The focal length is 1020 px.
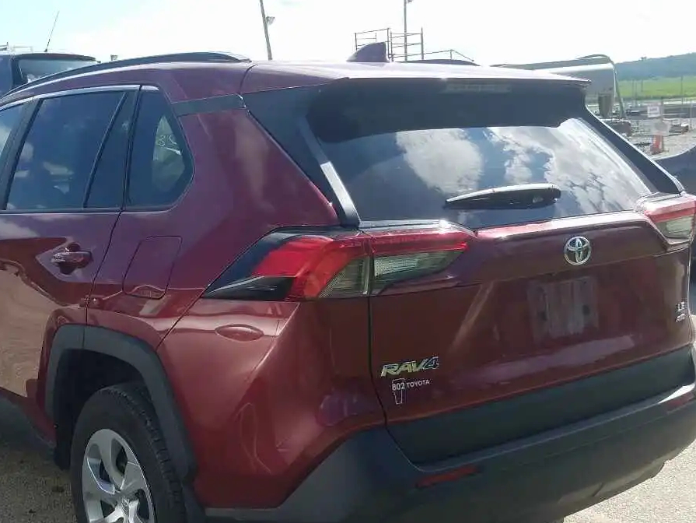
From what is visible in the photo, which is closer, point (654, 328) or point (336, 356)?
point (336, 356)

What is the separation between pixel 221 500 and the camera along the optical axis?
287cm

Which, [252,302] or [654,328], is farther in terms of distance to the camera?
[654,328]

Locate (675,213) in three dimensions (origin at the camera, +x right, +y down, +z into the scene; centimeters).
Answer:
(107, -15, 344)

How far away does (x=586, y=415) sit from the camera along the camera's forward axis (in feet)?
10.2

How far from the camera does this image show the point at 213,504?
9.51 feet

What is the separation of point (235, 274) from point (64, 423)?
125cm

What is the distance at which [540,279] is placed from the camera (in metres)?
2.98

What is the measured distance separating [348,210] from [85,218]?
1.22 m

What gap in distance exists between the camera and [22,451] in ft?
14.9

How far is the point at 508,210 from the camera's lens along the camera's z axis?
2997 mm

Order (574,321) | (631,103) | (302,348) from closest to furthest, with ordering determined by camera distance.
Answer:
(302,348) → (574,321) → (631,103)

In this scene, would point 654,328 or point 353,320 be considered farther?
point 654,328

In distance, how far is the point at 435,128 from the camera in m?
3.11

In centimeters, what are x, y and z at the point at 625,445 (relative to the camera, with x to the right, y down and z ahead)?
(86, 57, 317)

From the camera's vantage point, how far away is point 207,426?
113 inches

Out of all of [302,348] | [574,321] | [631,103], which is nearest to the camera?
[302,348]

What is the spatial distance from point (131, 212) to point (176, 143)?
0.28 m

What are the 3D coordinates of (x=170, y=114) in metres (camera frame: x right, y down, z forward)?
(-0.57, -0.47, 3.29)

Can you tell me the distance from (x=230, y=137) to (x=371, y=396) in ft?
2.93

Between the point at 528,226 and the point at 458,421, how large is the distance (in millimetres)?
597

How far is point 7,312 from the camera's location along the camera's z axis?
394cm

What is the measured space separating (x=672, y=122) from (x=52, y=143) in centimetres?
3240
